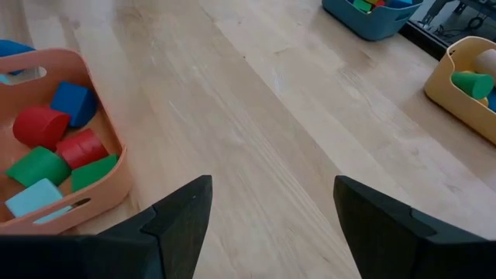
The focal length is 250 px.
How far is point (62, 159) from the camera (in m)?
0.21
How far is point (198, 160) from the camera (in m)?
0.25
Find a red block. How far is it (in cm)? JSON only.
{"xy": [40, 122], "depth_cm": 21.3}
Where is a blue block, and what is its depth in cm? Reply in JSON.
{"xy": [74, 101], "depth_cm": 23.5}
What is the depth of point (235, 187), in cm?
23.5
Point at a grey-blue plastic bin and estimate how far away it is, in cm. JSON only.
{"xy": [376, 25], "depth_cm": 38.9}
